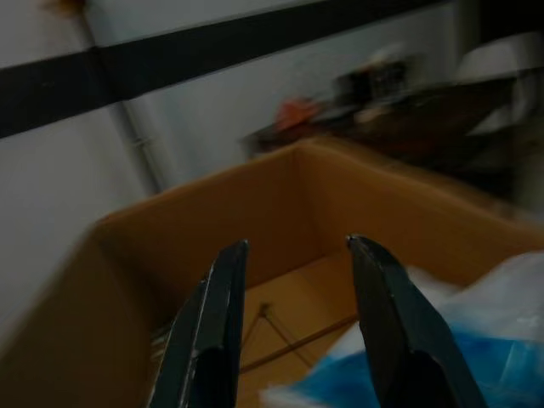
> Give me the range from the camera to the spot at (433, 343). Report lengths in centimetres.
6.6 cm, roughly.
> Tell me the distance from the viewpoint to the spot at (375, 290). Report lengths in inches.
3.3 in or so.
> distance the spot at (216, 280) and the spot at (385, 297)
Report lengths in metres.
They're about 0.039 m apart.
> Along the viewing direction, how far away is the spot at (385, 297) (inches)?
The spot at (385, 297) sits about 3.0 in away.
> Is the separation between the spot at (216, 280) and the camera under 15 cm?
yes
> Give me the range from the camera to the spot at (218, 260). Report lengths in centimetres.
It's roughly 9.1 cm from the lens.
